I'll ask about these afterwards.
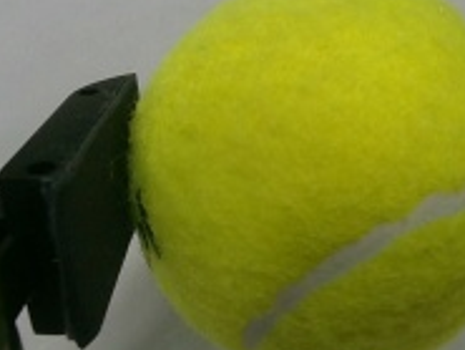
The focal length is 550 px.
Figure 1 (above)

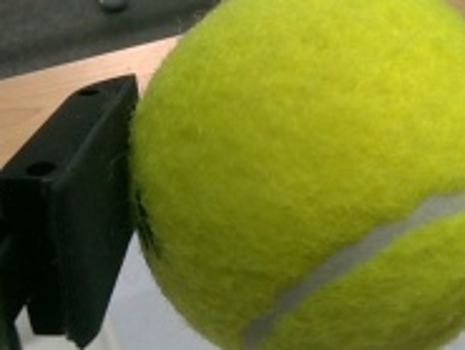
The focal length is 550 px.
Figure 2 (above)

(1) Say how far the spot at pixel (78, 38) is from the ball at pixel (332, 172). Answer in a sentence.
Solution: The straight-line distance between the spot at pixel (78, 38) and the ball at pixel (332, 172) is 1519 millimetres.
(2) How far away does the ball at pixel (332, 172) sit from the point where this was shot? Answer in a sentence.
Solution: Measured from the camera, the ball at pixel (332, 172) is 57 millimetres away.
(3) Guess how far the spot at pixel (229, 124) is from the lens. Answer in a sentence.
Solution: From the look of it, the spot at pixel (229, 124) is 61 millimetres from the camera.
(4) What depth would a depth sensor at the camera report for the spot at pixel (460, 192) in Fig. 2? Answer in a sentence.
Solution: The spot at pixel (460, 192) in Fig. 2 appears at a camera distance of 59 millimetres.
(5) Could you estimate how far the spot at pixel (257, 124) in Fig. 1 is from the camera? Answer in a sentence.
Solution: The spot at pixel (257, 124) in Fig. 1 appears at a camera distance of 59 millimetres.
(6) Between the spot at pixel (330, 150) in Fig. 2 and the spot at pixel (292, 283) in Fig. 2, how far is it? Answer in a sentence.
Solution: From the spot at pixel (292, 283) in Fig. 2 to the spot at pixel (330, 150) in Fig. 2 it is 16 millimetres.
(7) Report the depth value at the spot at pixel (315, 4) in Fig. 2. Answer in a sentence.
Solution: The depth of the spot at pixel (315, 4) in Fig. 2 is 64 millimetres.
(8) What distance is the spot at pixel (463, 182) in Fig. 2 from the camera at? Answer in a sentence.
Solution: From the look of it, the spot at pixel (463, 182) in Fig. 2 is 58 millimetres from the camera.
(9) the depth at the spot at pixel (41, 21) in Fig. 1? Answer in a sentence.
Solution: The spot at pixel (41, 21) in Fig. 1 lies at roughly 160 millimetres from the camera.
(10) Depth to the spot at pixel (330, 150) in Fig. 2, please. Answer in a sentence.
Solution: Relative to the camera, the spot at pixel (330, 150) in Fig. 2 sits at a depth of 57 millimetres.
